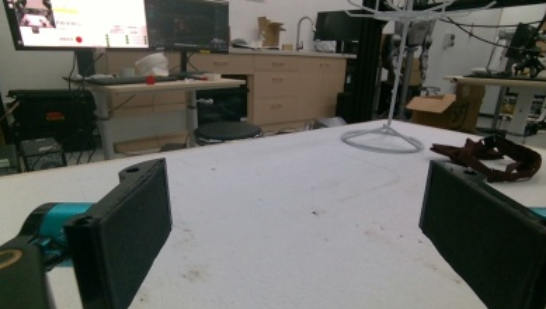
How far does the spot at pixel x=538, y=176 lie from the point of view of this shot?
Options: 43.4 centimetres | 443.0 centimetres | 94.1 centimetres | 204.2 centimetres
43.4 centimetres
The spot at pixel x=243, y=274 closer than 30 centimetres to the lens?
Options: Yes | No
Yes
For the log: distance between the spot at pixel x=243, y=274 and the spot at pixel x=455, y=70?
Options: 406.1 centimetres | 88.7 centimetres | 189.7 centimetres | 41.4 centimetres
406.1 centimetres
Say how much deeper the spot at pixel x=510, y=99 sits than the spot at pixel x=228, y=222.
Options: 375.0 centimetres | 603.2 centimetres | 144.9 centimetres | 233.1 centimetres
233.1 centimetres
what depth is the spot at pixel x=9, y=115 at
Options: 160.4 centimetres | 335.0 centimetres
160.4 centimetres
